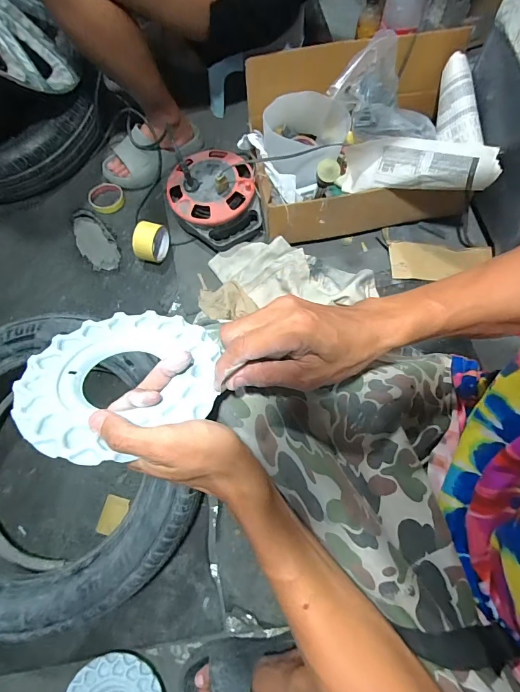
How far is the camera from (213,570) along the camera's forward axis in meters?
0.684

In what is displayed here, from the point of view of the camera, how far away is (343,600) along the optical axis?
264 millimetres

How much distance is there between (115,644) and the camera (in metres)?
0.643

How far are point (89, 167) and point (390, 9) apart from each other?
0.823m

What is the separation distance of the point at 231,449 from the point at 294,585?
0.327ft

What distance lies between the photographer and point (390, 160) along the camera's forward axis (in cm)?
73.9

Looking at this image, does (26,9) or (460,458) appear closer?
(460,458)

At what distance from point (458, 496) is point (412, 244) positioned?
649 mm

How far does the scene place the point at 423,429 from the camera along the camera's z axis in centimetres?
38.4

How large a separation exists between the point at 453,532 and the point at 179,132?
1.030 m

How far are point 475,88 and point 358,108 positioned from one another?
241mm

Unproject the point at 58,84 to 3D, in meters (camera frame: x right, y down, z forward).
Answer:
(-0.457, -0.592, 0.833)

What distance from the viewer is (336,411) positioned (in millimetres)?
360

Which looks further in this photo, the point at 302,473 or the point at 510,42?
the point at 510,42

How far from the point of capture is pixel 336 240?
883mm

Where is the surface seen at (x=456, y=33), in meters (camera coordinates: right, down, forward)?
(0.385, -0.615, 0.723)

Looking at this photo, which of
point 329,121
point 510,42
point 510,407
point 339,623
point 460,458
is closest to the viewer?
point 339,623

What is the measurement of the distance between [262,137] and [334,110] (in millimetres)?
168

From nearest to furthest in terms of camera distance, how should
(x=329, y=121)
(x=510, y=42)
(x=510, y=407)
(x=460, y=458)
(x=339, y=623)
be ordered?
(x=339, y=623)
(x=510, y=407)
(x=460, y=458)
(x=510, y=42)
(x=329, y=121)

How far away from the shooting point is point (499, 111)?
2.292ft

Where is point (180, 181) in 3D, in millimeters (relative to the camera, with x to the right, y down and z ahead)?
(-185, -386, 860)

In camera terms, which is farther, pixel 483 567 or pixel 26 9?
pixel 26 9

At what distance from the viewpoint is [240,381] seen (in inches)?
11.60
